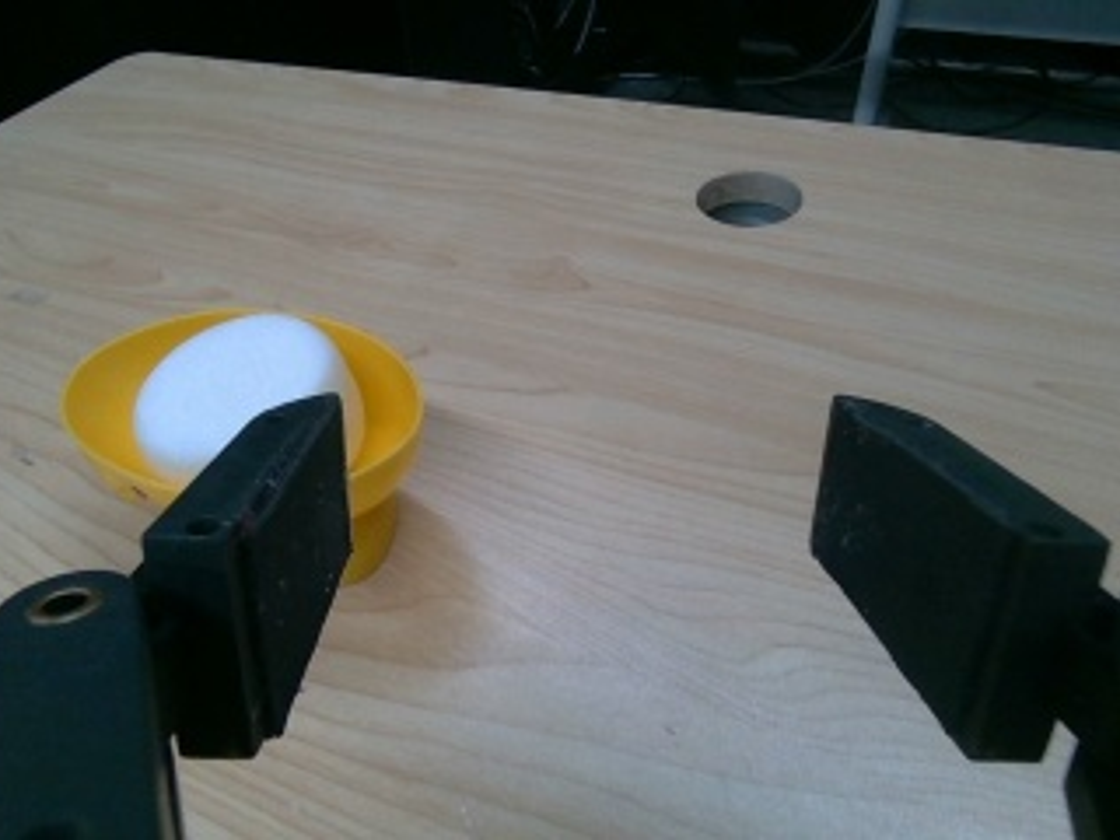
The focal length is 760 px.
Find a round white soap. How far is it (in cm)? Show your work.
Location: (260, 358)
Edges: (139, 404), (355, 384)
Apparent size = sqrt((355 - 139)^2 + (404 - 384)^2) = 217 px
True size ≈ 6.3 cm
Depth = focal length * true size / apparent size = 760 * 6.3 / 217 = 22.1 cm
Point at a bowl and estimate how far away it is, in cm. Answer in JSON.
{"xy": [103, 390], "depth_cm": 25.3}
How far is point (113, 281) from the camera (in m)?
0.394
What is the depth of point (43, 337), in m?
0.368
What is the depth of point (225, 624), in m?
0.067
